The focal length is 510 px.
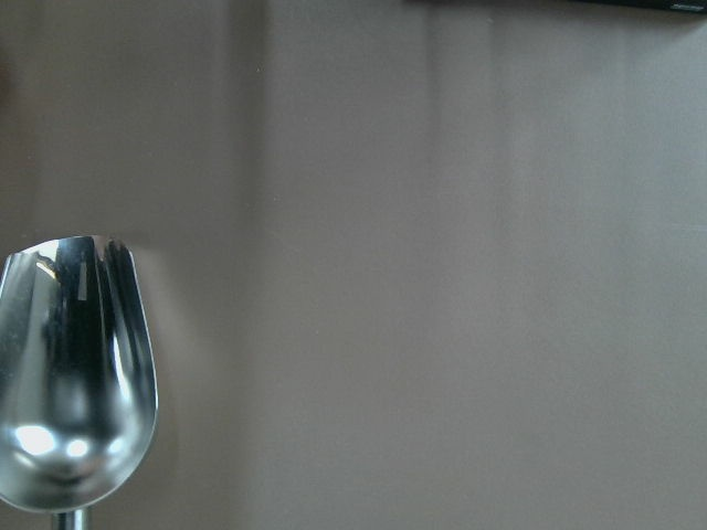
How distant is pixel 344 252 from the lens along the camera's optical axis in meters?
0.313

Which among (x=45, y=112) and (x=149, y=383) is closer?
(x=149, y=383)

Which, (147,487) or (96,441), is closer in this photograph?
(96,441)

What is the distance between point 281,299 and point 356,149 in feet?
0.338

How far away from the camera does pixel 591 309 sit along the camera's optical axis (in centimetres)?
32.1

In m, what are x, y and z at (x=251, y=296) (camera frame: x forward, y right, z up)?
(0.309, -0.063, -0.020)

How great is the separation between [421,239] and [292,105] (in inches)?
4.49

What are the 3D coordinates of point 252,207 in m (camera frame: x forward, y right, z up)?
(0.310, -0.062, 0.034)

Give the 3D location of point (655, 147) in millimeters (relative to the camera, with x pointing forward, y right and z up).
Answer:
(324, 191, 74)

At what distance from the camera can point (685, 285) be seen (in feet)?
1.062

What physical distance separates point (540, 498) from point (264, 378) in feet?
0.613

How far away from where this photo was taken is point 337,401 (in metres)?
0.311

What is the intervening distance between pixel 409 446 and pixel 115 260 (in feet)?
0.675

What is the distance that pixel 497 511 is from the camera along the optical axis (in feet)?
1.035

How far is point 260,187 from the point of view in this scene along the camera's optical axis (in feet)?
1.018

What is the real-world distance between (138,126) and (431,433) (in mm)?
258

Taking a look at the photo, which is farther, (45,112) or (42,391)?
(45,112)

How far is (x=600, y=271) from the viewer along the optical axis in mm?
321

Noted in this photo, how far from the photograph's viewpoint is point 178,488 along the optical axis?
0.305 meters

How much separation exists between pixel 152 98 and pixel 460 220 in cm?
20.1

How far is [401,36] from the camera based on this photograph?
1.038 ft
